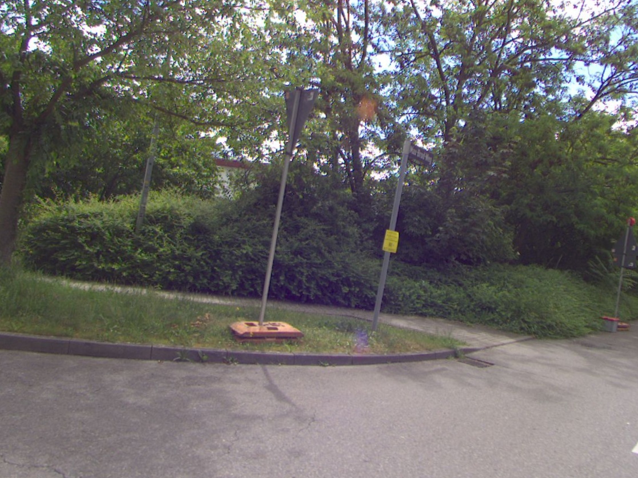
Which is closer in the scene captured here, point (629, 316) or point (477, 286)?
point (477, 286)

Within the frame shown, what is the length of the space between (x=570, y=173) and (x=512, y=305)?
21.0ft

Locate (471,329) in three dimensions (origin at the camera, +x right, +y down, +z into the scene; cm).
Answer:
(302, 172, 1102)

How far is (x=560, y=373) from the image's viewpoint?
26.2 ft

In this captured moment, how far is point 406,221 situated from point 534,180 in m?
7.40

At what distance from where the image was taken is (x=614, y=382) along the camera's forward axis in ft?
26.0

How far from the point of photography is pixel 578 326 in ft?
41.1

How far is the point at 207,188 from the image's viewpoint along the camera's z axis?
20.4 metres

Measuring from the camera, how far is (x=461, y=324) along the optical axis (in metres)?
11.4

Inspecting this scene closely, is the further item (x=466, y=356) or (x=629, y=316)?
(x=629, y=316)

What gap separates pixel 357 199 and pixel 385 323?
4.66m

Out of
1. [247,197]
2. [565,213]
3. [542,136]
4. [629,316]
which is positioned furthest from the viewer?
[629,316]

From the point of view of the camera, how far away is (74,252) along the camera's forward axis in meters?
10.7

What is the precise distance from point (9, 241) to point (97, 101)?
216 centimetres

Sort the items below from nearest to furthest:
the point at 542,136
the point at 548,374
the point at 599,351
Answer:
the point at 548,374
the point at 599,351
the point at 542,136

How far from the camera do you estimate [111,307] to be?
22.6 ft

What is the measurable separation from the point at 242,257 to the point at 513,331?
223 inches

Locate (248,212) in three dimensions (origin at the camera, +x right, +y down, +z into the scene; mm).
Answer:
(-1517, -561, 12419)

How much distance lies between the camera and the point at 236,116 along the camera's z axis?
9.57 m

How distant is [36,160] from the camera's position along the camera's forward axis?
6.88 metres

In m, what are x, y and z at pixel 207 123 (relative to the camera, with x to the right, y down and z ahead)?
(-1.99, -1.99, 10.24)

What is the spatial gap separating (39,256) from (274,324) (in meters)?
5.49

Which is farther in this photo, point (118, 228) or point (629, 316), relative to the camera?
point (629, 316)
